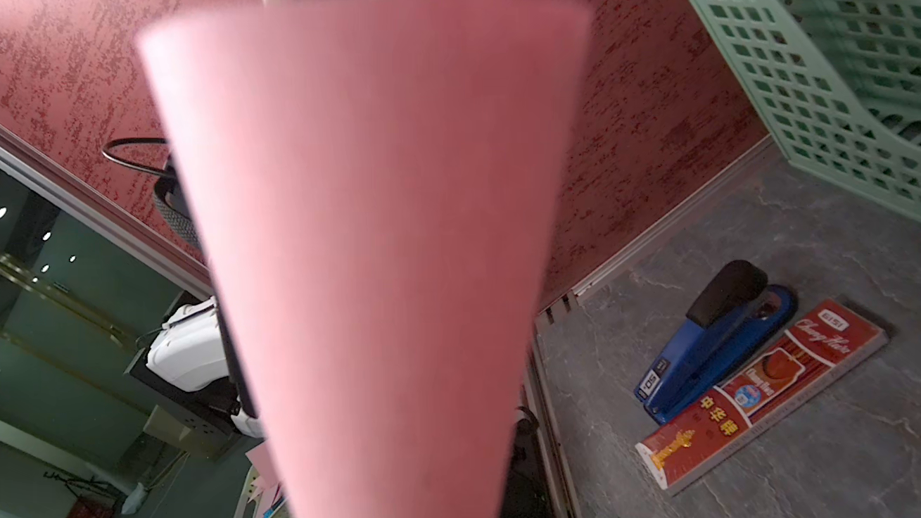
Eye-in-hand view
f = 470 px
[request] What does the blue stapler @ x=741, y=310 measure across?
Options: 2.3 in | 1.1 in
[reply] 2.3 in
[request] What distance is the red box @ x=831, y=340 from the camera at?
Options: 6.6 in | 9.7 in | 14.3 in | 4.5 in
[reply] 14.3 in
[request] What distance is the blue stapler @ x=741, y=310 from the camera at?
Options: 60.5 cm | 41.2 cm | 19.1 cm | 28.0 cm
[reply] 41.2 cm
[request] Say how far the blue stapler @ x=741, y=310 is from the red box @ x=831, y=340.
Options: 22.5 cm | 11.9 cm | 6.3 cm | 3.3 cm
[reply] 6.3 cm
